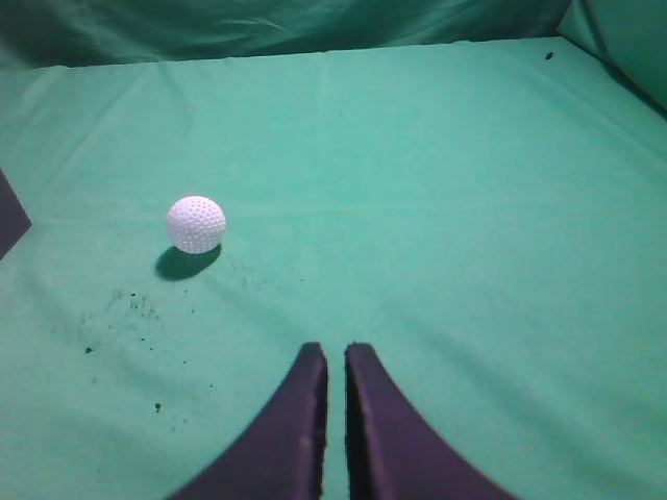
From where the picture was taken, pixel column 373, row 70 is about 25 inches away.
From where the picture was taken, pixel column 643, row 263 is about 13 inches away.
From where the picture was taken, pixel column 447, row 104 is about 21 inches away.
